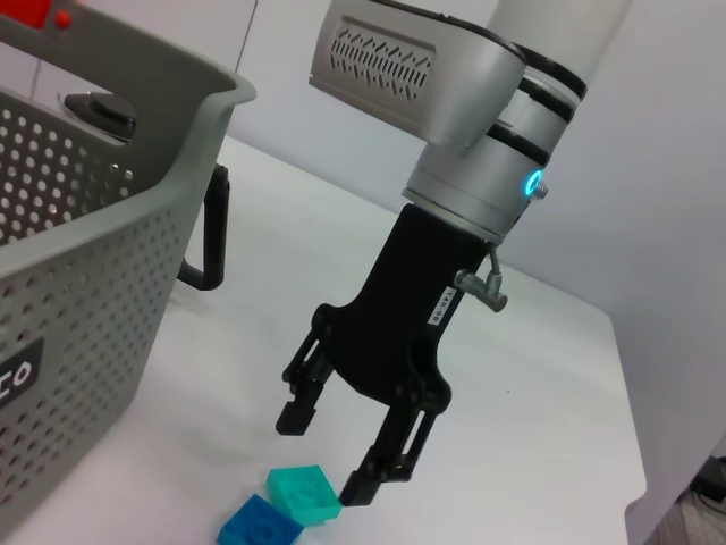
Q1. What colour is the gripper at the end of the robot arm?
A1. The gripper is black.

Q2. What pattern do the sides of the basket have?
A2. The sides of the basket are covered in rows of small holes.

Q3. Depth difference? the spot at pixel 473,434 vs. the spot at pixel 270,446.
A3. 9.8cm

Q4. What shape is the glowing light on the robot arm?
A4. A small oval ring

